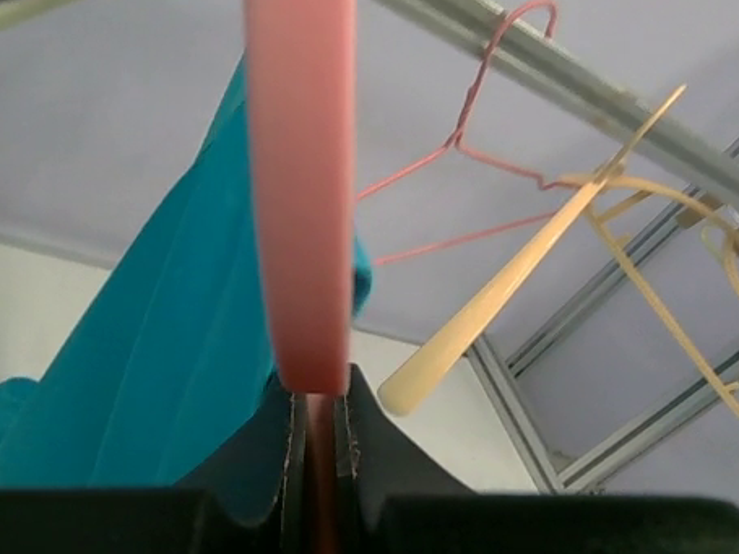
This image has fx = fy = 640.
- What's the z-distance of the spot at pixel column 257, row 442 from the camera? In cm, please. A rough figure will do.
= 9
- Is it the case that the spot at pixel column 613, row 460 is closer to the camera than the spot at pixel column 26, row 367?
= no
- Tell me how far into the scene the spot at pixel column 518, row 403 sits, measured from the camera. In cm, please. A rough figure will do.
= 103
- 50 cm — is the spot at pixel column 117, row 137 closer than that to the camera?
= no
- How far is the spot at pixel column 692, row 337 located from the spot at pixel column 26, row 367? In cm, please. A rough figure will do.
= 89
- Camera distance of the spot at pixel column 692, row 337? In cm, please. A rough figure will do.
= 95
